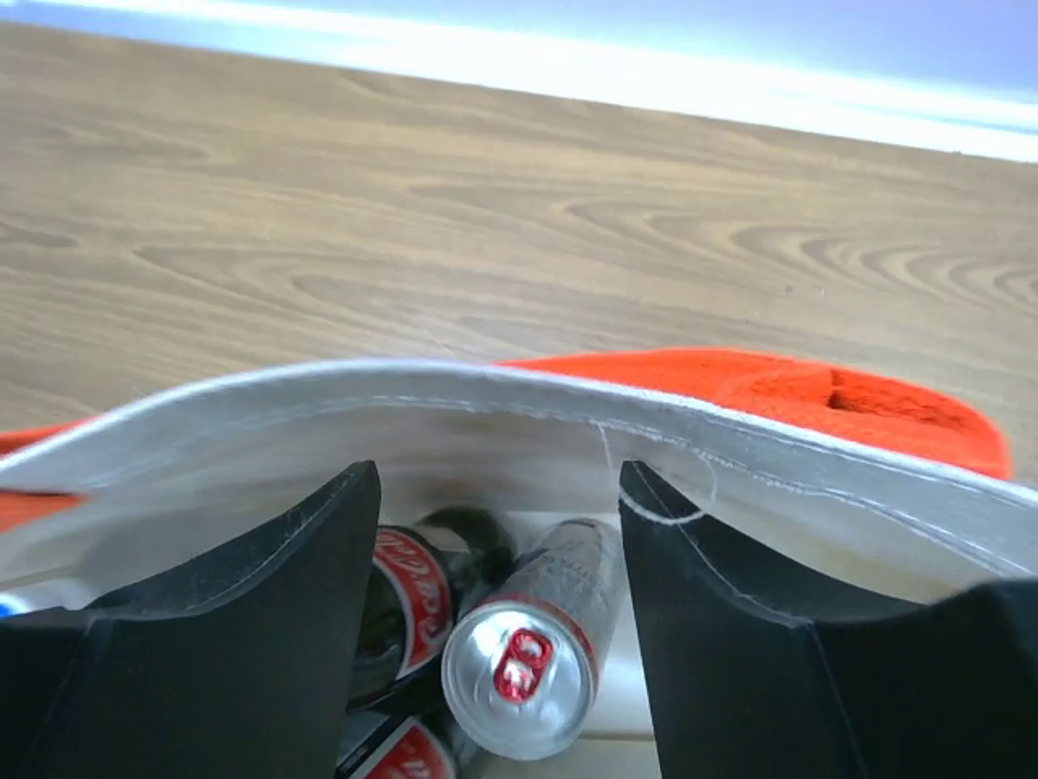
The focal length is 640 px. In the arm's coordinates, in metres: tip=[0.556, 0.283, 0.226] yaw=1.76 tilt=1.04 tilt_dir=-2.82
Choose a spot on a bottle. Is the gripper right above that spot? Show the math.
Bottle: at (438, 567)
Where the gripper would land: (597, 484)
Offset right in the picture ≈ -0.048 m
Offset up in the picture ≈ -0.032 m
Picture right, in the arm's axes = (cos(yaw), sin(yaw)) = (cos(1.76), sin(1.76)) = (-0.188, 0.982)
Picture up, in the arm's axes = (-sin(yaw), cos(yaw)) = (-0.982, -0.188)
Move = offset right · picture right + offset up · picture up = -0.048 · (-0.188, 0.982) + (-0.032) · (-0.982, -0.188) = (0.040, -0.041) m
Goal = tip + move = (0.556, 0.283) + (0.040, -0.041) = (0.596, 0.242) m
Distance to move = √(0.040² + (-0.041)²) = 0.057 m
Lined up (within 0.02 m)? 0.057 ≥ 0.02, so no
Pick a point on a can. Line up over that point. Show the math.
Can: at (524, 658)
Where the gripper would land: (597, 484)
Offset right in the picture ≈ -0.007 m
Offset up in the picture ≈ -0.054 m
Picture right, in the arm's axes = (cos(yaw), sin(yaw)) = (cos(1.76), sin(1.76)) = (-0.188, 0.982)
Picture up, in the arm's axes = (-sin(yaw), cos(yaw)) = (-0.982, -0.188)
Move = offset right · picture right + offset up · picture up = -0.007 · (-0.188, 0.982) + (-0.054) · (-0.982, -0.188) = (0.054, 0.003) m
Goal = tip + move = (0.556, 0.283) + (0.054, 0.003) = (0.610, 0.286) m
Distance to move = √(0.054² + 0.003²) = 0.054 m
Lined up already (within 0.02 m)? 0.054 ≥ 0.02, so no
